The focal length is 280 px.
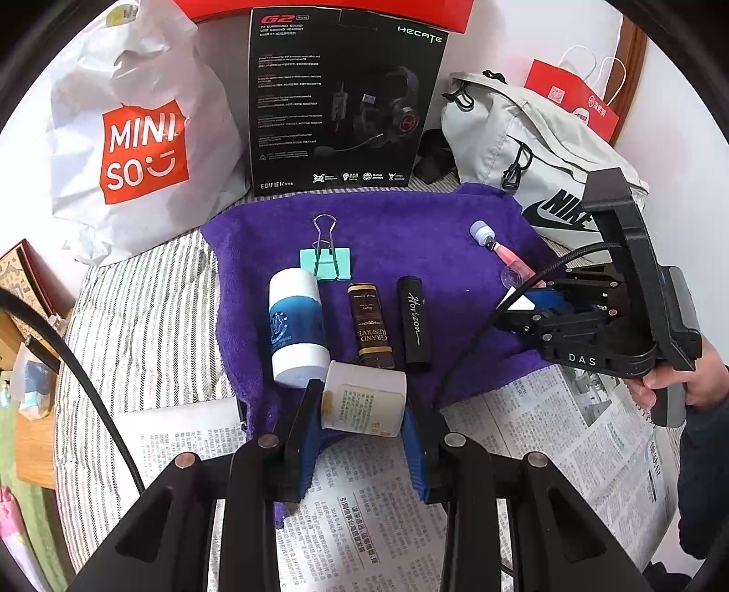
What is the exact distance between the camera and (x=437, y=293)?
0.239m

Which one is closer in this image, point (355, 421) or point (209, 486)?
point (209, 486)

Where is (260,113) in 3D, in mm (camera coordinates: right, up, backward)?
(-102, 210, -219)

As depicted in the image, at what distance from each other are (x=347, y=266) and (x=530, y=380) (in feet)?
0.610

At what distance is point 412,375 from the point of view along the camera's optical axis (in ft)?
0.624

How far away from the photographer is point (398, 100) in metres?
0.248

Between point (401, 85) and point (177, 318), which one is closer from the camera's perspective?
point (177, 318)

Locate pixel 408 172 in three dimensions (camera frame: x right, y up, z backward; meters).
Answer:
(0.067, 0.197, -0.342)

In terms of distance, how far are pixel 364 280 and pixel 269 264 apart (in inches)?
3.27

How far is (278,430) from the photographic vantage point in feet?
0.272

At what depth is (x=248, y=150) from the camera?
0.865 feet

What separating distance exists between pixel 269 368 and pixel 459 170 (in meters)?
0.382

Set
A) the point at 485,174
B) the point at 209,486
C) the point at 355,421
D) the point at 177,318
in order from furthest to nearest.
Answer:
the point at 485,174, the point at 177,318, the point at 355,421, the point at 209,486

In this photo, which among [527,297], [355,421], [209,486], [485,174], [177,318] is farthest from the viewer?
[485,174]

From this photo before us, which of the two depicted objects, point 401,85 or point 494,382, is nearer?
point 494,382

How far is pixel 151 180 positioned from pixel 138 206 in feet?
0.103

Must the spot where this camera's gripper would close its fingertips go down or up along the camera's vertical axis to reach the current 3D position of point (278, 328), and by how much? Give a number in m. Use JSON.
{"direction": "up", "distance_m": 0.027}

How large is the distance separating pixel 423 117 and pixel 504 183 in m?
0.130

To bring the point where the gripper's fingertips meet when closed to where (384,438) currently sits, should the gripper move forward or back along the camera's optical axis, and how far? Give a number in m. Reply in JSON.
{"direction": "forward", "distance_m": 0.036}

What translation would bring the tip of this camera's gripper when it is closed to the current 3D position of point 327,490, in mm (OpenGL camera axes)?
(-19, -69, -13)

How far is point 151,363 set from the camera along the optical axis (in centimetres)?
17.1

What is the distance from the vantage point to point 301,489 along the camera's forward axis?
6.5 cm

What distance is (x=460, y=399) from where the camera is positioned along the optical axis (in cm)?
18.4

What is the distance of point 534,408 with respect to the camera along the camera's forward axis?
0.617ft

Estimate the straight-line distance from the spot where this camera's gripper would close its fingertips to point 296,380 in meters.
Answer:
0.047

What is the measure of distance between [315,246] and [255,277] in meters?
0.072

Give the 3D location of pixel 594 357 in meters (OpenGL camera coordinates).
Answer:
(0.141, -0.025, -0.123)
